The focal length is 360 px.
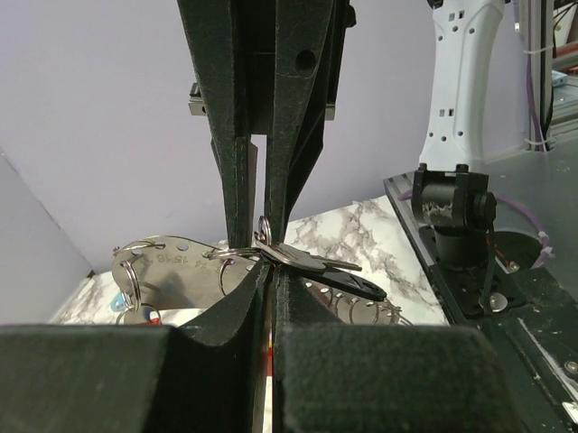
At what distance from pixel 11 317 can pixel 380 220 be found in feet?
2.359

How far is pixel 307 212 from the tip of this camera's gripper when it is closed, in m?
0.645

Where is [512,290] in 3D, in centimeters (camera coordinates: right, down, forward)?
(26.2, 8.2, 41.7)

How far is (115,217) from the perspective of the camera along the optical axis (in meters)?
0.812

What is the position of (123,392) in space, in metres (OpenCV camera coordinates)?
(-0.014, 0.015, 0.030)

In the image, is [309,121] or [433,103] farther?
[433,103]

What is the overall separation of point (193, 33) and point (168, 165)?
658 mm

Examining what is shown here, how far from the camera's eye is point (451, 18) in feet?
1.273

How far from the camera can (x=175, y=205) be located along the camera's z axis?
2.599ft

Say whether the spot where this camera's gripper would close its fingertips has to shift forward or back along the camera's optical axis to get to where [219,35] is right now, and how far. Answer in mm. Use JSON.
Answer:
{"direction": "back", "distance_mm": 22}

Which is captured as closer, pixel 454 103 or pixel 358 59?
pixel 454 103

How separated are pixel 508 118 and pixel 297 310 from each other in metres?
0.747

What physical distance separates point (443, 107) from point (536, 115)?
37.1 centimetres

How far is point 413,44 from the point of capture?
2.039ft

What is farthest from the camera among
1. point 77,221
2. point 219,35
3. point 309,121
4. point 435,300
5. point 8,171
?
point 77,221

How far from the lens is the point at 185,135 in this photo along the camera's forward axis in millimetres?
712

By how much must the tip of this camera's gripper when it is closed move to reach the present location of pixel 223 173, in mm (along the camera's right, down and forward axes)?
(-20, -38, -7)

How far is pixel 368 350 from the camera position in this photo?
0.105ft

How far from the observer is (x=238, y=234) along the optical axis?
0.144 meters

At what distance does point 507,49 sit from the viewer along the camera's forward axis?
2.001 ft

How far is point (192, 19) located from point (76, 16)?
655mm

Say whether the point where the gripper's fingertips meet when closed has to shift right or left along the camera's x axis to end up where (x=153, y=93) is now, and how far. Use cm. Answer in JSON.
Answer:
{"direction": "left", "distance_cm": 25.7}

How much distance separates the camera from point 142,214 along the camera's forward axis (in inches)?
31.74

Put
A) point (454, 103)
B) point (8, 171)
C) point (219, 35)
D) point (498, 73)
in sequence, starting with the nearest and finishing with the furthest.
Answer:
point (219, 35) < point (454, 103) < point (498, 73) < point (8, 171)

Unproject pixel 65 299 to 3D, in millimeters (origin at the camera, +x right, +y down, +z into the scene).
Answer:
(-510, 177, 788)

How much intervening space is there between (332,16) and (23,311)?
813 millimetres

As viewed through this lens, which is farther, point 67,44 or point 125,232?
point 125,232
